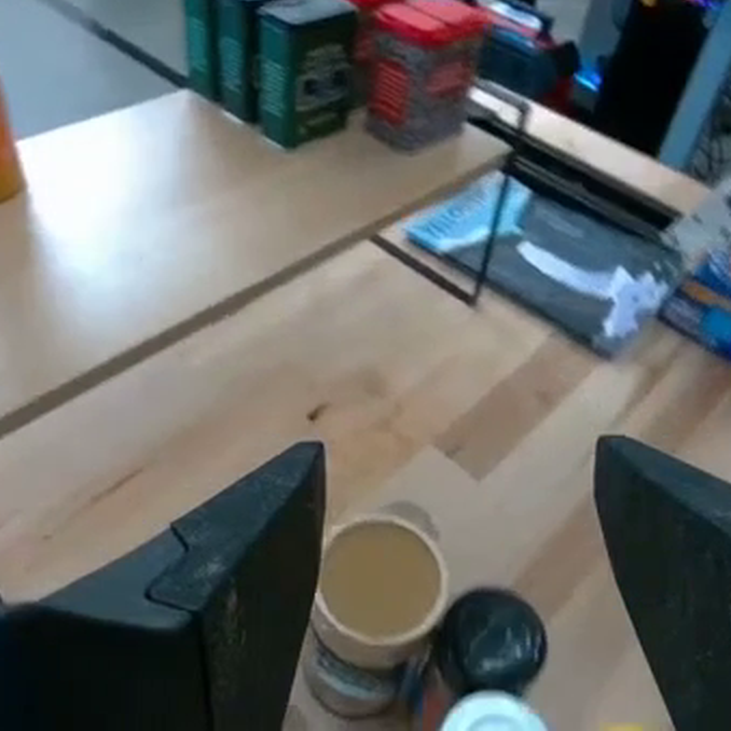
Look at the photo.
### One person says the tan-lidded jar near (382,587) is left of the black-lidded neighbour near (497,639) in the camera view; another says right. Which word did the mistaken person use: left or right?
right

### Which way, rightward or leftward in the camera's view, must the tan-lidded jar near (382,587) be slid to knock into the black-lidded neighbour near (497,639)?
rightward

